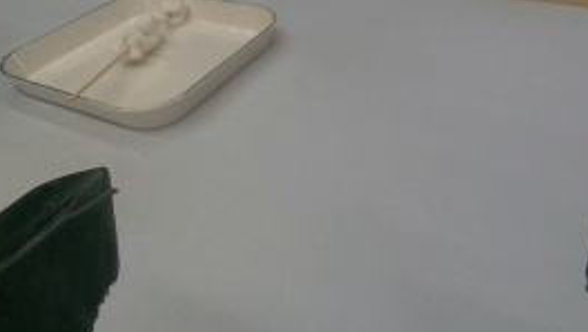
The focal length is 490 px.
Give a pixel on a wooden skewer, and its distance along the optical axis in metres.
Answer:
(94, 79), 0.326 metres

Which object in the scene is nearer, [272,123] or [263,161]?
[263,161]

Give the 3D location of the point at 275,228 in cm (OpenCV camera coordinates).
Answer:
(-0.8, 2.8, 21.6)

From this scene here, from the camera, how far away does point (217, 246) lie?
0.211m

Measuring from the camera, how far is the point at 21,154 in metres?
0.274

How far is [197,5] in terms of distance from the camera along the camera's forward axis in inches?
15.37

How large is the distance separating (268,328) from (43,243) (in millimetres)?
127

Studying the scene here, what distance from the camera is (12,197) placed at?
0.806 ft

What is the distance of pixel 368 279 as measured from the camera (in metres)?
0.192

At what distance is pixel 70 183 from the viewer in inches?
3.04

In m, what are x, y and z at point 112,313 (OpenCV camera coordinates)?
(-0.070, 0.057, 0.189)

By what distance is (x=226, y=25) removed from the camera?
38.0 cm

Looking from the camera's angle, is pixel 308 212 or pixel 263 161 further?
pixel 263 161

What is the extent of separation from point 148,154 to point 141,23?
0.167 metres

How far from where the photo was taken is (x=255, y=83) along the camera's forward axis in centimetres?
31.4

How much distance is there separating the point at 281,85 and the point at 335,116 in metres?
0.049

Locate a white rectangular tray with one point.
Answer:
(210,70)

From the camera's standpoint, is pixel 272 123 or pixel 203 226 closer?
pixel 203 226

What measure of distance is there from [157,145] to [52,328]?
0.210m
